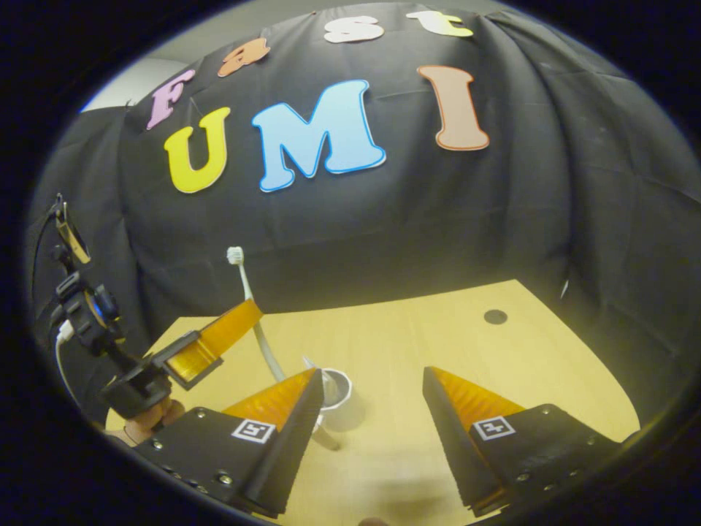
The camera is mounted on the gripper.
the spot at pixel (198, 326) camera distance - 618 mm
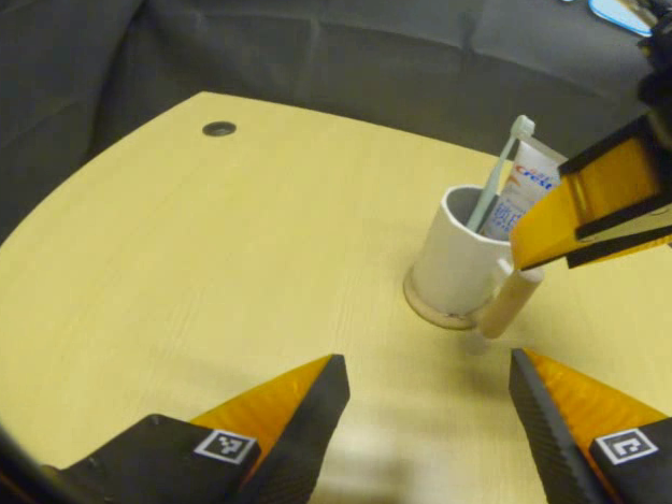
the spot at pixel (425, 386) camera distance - 263 mm
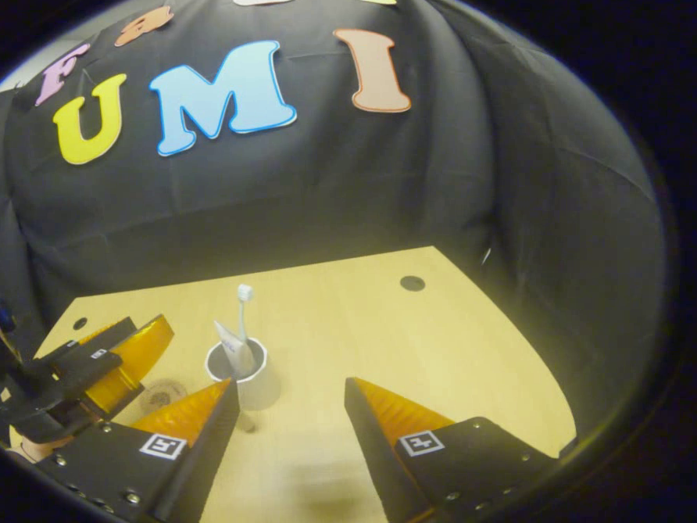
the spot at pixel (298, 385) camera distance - 310 mm
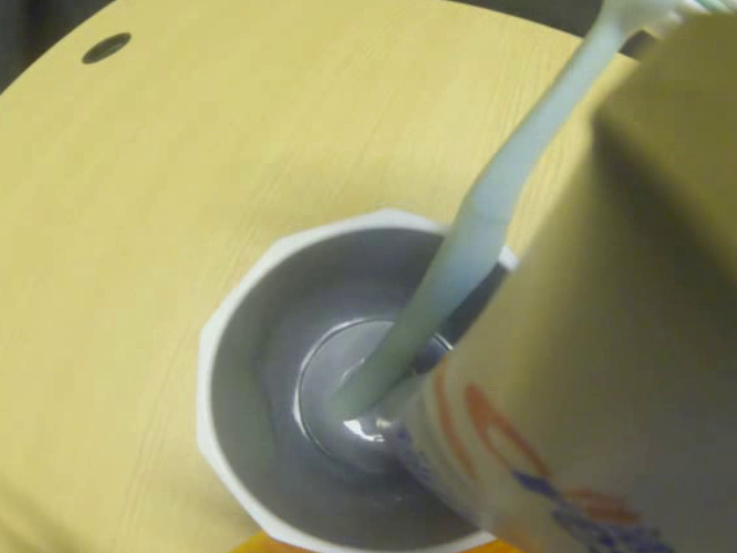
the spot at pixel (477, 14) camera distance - 309 mm
